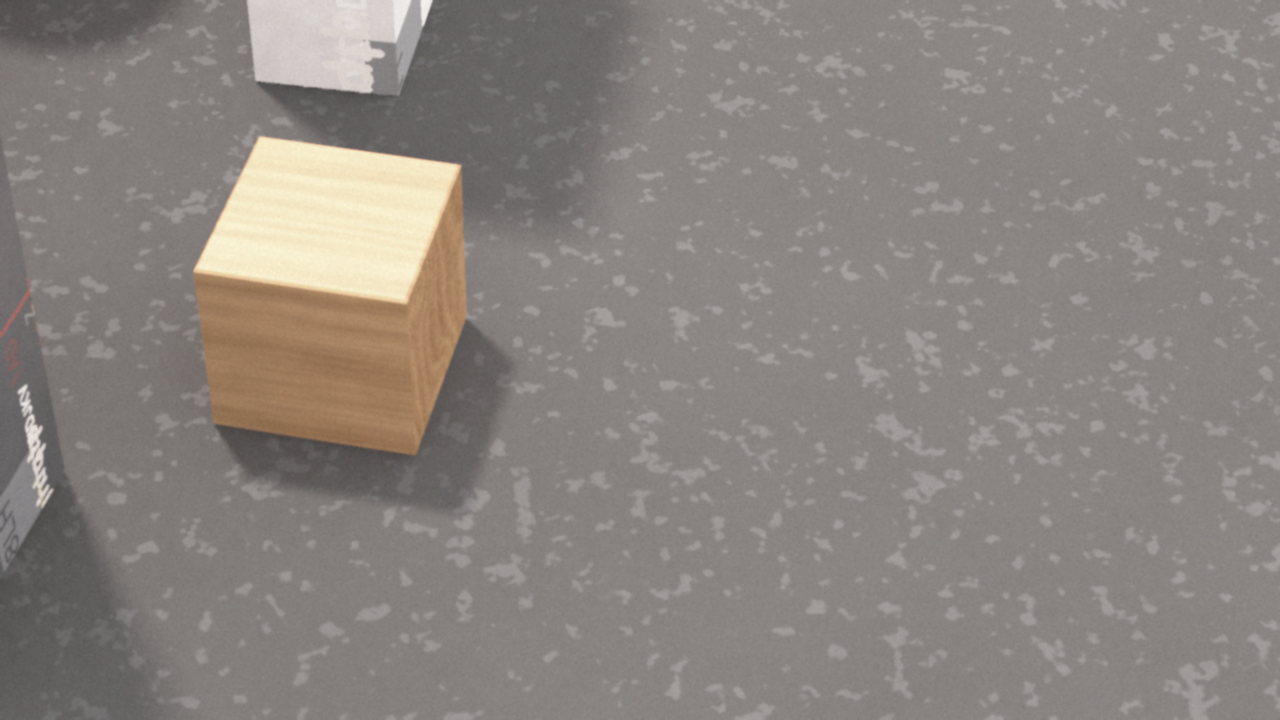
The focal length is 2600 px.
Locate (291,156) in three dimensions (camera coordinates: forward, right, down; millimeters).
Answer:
(563, -75, -44)

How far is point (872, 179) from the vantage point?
0.63 meters

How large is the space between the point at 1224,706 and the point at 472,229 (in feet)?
0.69

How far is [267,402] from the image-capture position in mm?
559

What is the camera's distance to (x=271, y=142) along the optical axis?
1.858 ft

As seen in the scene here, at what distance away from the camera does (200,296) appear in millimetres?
541

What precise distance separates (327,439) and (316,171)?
58mm

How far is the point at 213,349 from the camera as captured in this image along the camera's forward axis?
21.69 inches

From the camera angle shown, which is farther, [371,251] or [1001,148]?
[1001,148]

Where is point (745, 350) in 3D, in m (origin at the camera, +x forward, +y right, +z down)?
(0.587, 0.024, -0.002)

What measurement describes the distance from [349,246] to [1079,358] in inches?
6.60

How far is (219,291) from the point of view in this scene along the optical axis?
53.9cm

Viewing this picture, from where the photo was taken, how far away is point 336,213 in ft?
1.80

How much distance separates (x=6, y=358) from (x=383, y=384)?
0.08 meters

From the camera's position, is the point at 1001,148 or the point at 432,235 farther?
the point at 1001,148

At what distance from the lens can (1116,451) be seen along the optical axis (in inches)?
22.30

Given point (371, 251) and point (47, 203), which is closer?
point (371, 251)
